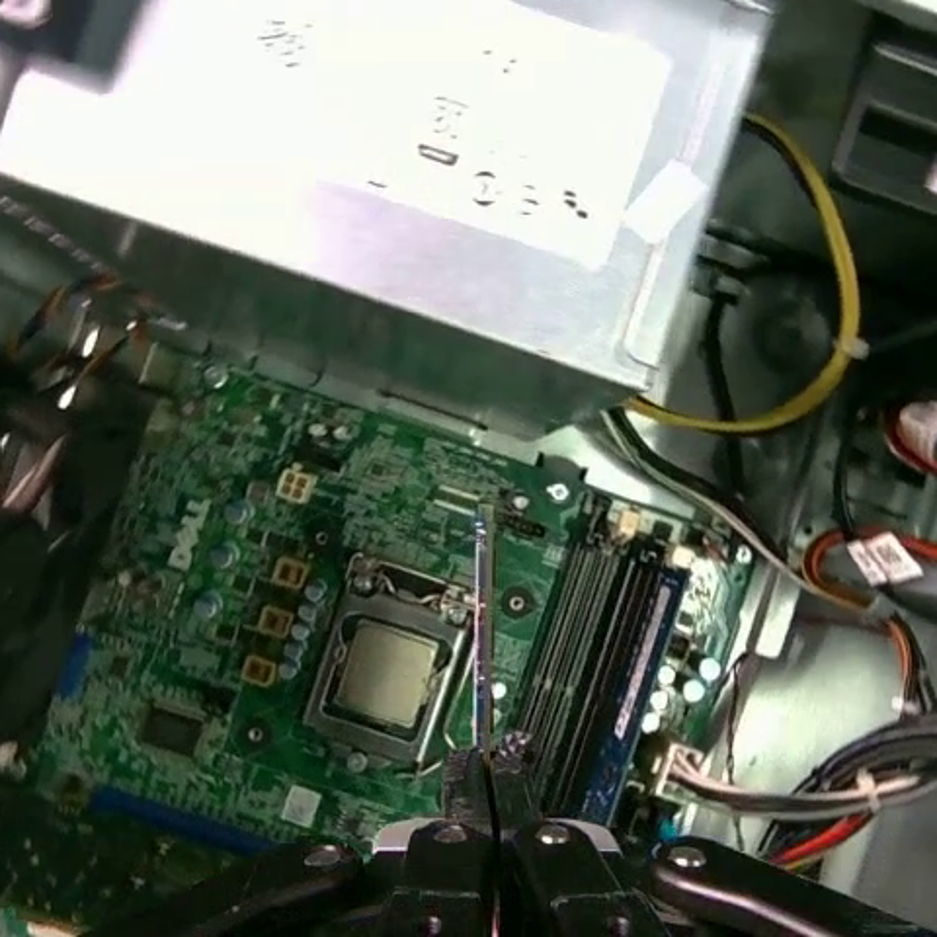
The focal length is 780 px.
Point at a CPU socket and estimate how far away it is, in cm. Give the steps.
Pixel: (395, 652)
Edges: (354, 748), (417, 596)
Apparent size = sqrt((417 - 354)**2 + (748 - 596)**2) = 165 px
Physical size ~ 5.9 cm
Distance = focal length * physical size / apparent size = 780 * 5.9 / 165 = 27.9 cm
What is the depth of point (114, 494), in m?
0.229
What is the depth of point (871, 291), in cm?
29.5
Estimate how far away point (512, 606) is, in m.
0.284
